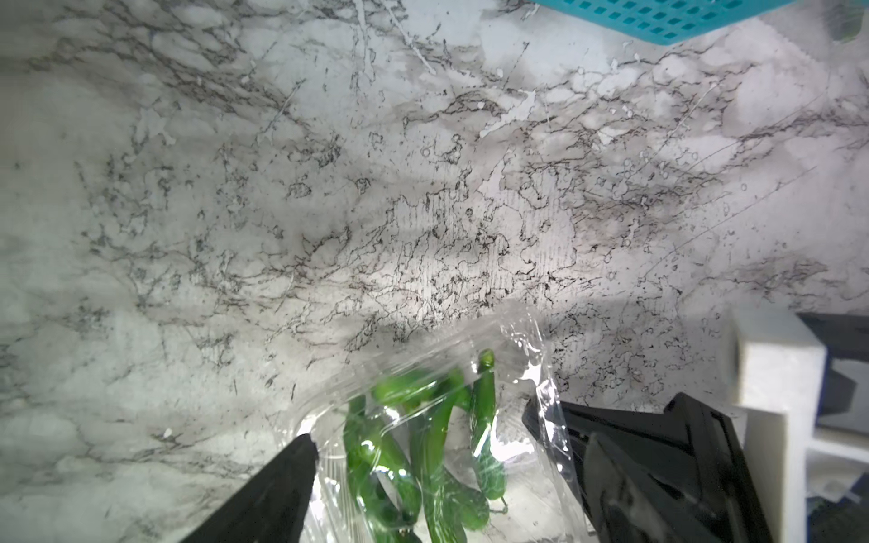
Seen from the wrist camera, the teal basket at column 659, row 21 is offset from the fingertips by 0.131 meters right.
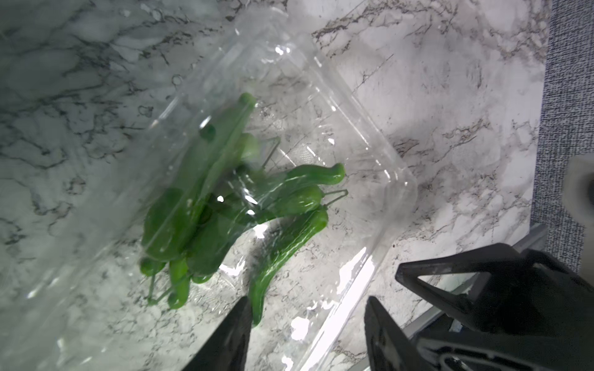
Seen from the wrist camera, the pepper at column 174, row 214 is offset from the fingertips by 0.068 meters left.
